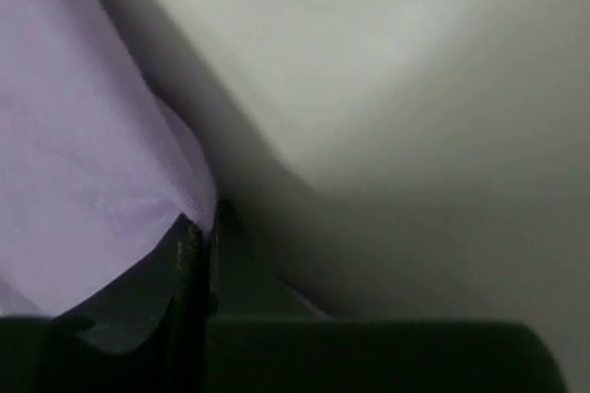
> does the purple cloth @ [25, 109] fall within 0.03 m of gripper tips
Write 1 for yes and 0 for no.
0
